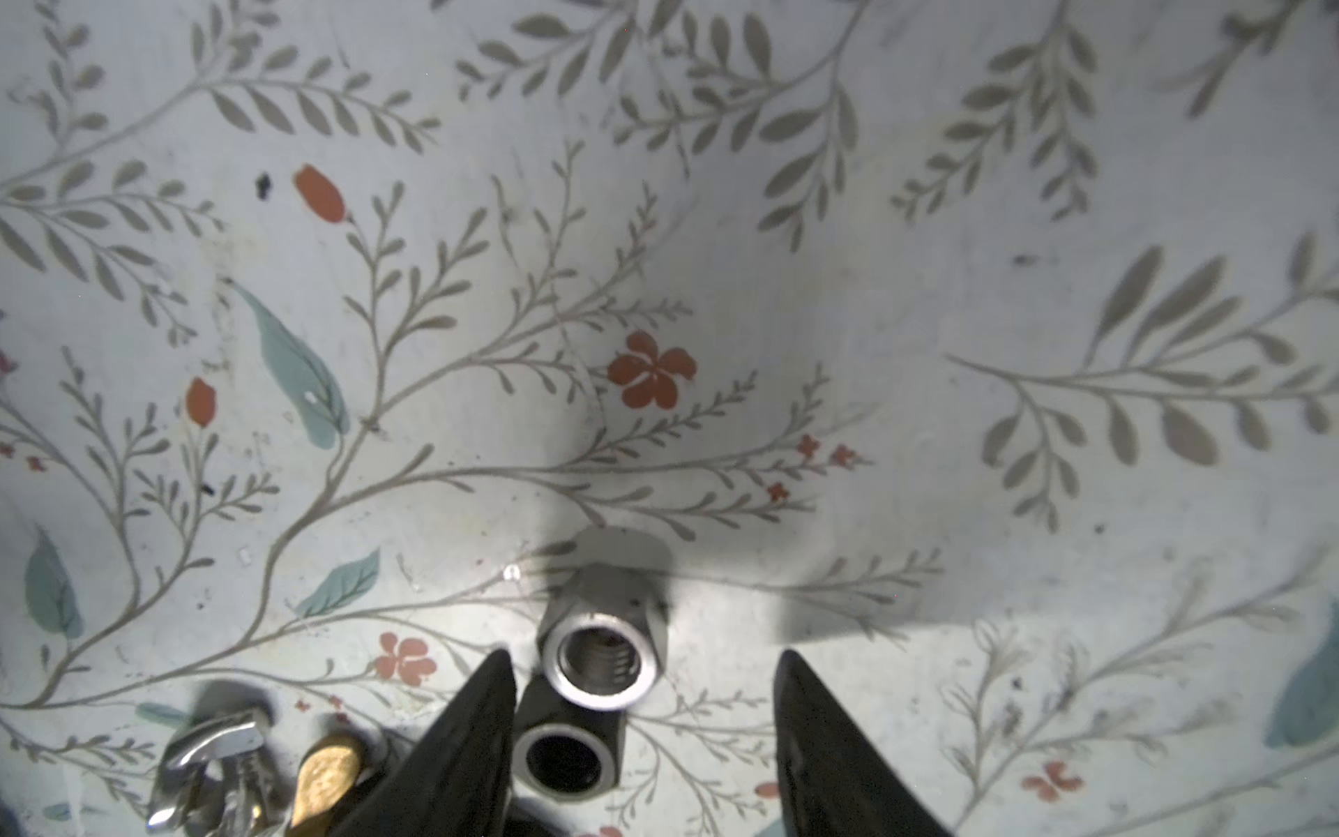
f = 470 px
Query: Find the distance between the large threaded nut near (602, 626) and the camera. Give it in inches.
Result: 3.5 in
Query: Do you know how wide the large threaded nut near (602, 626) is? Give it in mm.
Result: 26 mm
